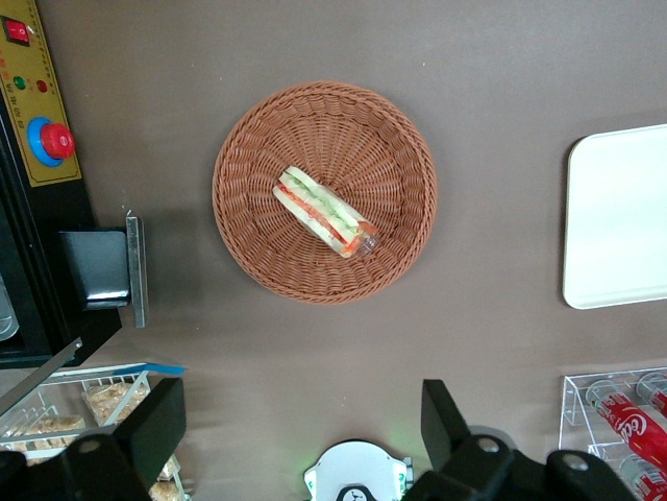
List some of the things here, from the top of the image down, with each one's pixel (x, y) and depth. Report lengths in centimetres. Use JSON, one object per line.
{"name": "round wicker basket", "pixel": [352, 140], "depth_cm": 54.2}
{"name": "wrapped sandwich", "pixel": [335, 221], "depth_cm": 48.1}
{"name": "white tray", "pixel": [616, 236], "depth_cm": 59.5}
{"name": "white wire basket", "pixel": [63, 392], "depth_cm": 69.9}
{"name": "packaged bread", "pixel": [102, 401], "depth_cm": 66.5}
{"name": "packaged bread", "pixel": [45, 425], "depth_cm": 67.4}
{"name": "red soda bottle", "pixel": [643, 435], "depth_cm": 58.0}

